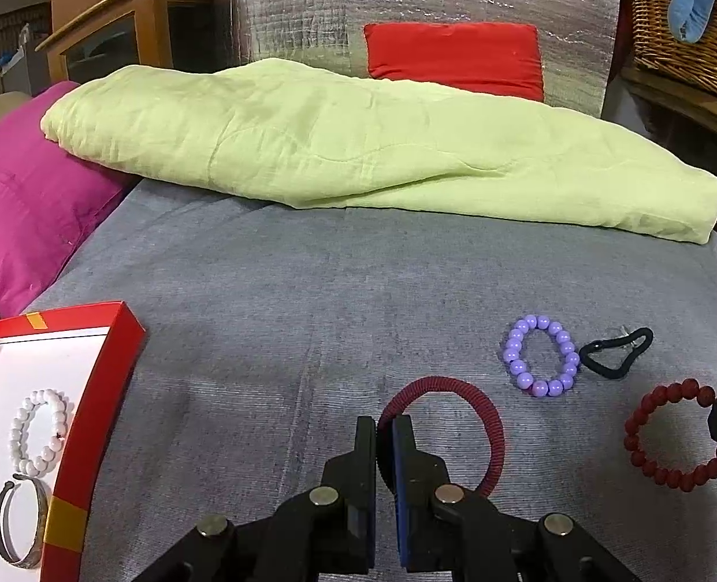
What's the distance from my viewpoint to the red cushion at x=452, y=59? around 65.6cm
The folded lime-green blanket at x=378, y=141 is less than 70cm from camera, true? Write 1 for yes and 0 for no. 1
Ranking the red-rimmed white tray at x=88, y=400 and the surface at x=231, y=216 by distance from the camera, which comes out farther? the surface at x=231, y=216
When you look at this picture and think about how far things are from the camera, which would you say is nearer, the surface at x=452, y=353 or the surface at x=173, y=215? the surface at x=452, y=353
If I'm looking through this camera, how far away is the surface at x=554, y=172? around 32.2cm
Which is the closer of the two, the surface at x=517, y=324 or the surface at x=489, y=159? the surface at x=517, y=324
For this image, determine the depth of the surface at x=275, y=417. around 17.6cm
